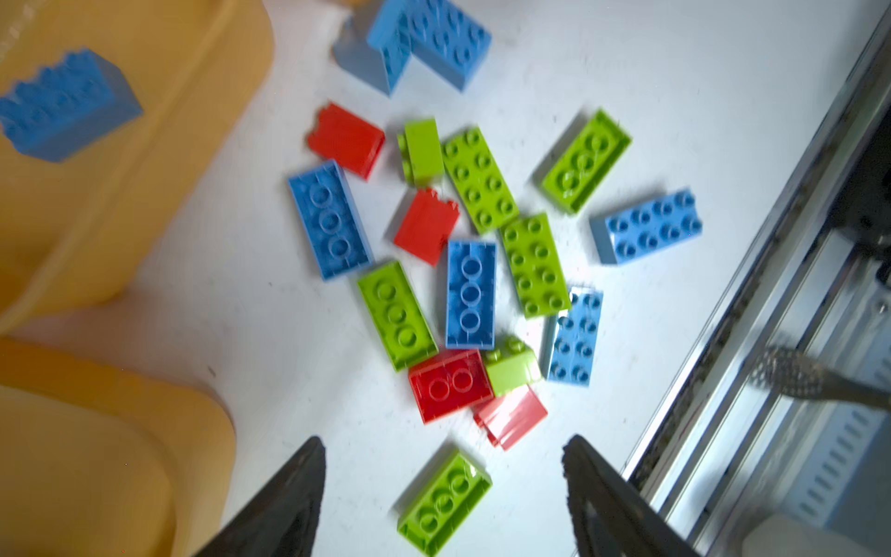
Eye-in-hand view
### fingertips short of the green brick at (x=385, y=287) after moving the gripper 17 centimetres forward?
A. No B. Yes
A. No

### After a forward step of 18 centimetres, would the gripper's fingertips sit beyond the blue brick at (x=320, y=188)?
A. No B. Yes
B. Yes

### What horizontal direction, left or right, takes the blue brick at (x=320, y=188) to the oblong lime green lego at (x=577, y=175) in this picture?
A. right B. left
A. right

### Which side is the green brick at (x=385, y=287) on compared to the oblong lime green lego at (x=577, y=175) in the image, right or left?
A. left B. right
A. left

### In the image, is the blue brick at (x=320, y=188) down or up with respect to the green brick at (x=385, y=287)?
A. down B. up
B. up

